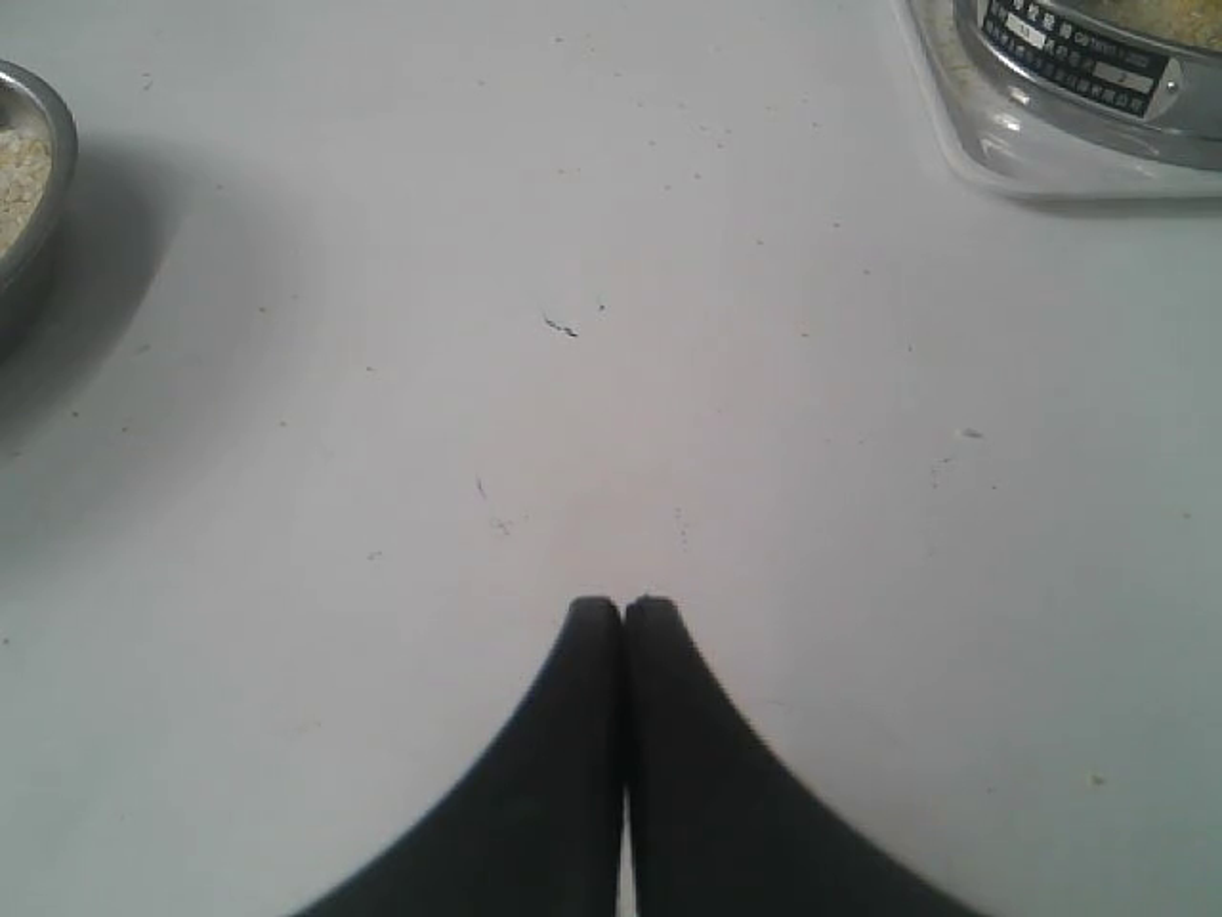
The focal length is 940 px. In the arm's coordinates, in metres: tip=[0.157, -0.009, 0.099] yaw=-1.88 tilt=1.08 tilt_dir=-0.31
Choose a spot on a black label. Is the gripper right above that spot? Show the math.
Black label: pixel (1096, 67)
Where the gripper would land: (612, 899)
Gap right in the image ≈ 0.176 m
Gap up in the image ≈ 0.273 m
Image right, in the arm's axes = (cos(yaw), sin(yaw)) = (cos(-1.88), sin(-1.88)) = (-0.304, -0.953)
Image up, in the arm's axes = (-sin(yaw), cos(yaw)) = (0.953, -0.304)
Move = gap right * image right + gap up * image up = 0.176 * (-0.304, -0.953) + 0.273 * (0.953, -0.304) = (0.207, -0.251) m
New position = tip + move = (0.157, -0.009) + (0.207, -0.251) = (0.364, -0.260) m
Distance to move = sqrt(0.207^2 + (-0.251)^2) = 0.325 m
Lined up (within 0.02 m)? 0.325 >= 0.02, so no
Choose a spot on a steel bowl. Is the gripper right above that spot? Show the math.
Steel bowl: pixel (31, 106)
Where the gripper would land: (612, 899)
Gap right in the image ≈ -0.219 m
Gap up in the image ≈ 0.266 m
Image right, in the arm's axes = (cos(yaw), sin(yaw)) = (cos(-1.88), sin(-1.88)) = (-0.304, -0.953)
Image up, in the arm's axes = (-sin(yaw), cos(yaw)) = (0.953, -0.304)
Move = gap right * image right + gap up * image up = -0.219 * (-0.304, -0.953) + 0.266 * (0.953, -0.304) = (0.320, 0.128) m
New position = tip + move = (0.157, -0.009) + (0.320, 0.128) = (0.477, 0.119) m
Distance to move = sqrt(0.320^2 + 0.128^2) = 0.345 m
Lined up (within 0.02 m)? 0.345 >= 0.02, so no
